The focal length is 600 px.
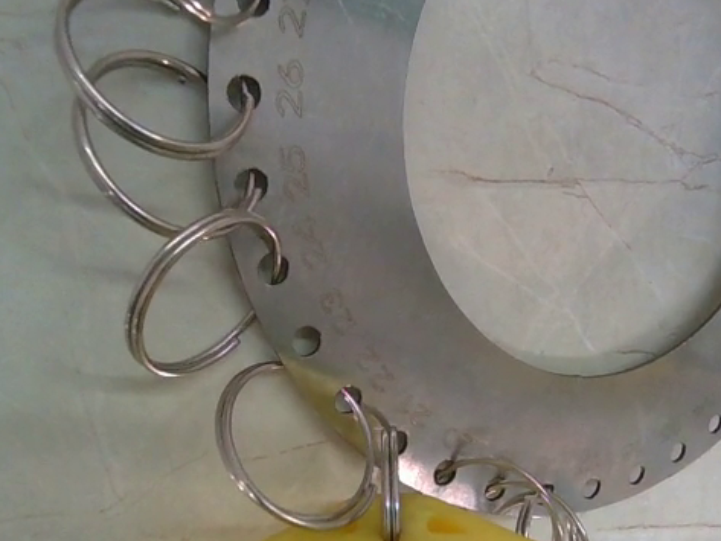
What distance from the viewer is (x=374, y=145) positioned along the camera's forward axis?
88 mm

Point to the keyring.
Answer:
(238,113)

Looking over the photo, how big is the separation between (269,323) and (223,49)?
36 mm

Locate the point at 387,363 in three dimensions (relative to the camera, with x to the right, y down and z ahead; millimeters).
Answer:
(4, 14, 91)

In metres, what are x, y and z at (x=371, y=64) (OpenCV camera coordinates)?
(0.002, -0.029, 0.087)

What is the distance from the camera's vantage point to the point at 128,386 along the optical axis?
7.9cm

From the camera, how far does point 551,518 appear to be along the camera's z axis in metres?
0.107

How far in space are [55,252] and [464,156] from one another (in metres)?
0.059

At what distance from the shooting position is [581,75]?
4.01 inches

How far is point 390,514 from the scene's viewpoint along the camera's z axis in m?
0.079

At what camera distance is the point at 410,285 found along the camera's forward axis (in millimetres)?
92

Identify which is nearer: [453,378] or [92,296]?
[92,296]

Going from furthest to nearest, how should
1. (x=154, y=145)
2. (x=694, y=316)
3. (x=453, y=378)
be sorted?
(x=694, y=316), (x=453, y=378), (x=154, y=145)

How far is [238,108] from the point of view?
0.080 metres

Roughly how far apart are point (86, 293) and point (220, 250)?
0.68 inches

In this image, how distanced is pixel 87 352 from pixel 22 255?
0.046 ft

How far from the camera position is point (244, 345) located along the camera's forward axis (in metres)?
0.084

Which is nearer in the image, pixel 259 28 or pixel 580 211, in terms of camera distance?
pixel 259 28
